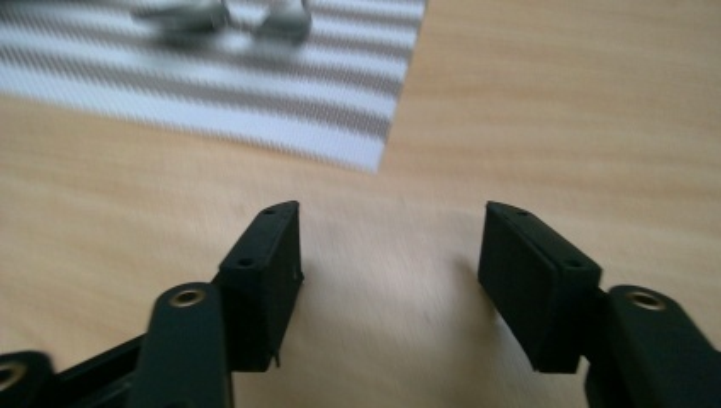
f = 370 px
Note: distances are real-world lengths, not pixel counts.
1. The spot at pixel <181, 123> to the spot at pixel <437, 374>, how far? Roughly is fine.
My estimate is 12 centimetres.
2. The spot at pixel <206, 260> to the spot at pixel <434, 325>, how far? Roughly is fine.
My estimate is 7 centimetres.
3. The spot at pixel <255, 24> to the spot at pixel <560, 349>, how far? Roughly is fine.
My estimate is 18 centimetres.
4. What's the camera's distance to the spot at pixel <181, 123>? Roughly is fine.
Depth: 14 centimetres.
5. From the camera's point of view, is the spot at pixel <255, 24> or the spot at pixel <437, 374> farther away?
Probably the spot at pixel <255, 24>.
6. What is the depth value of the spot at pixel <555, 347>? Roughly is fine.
I'd say 7 centimetres.
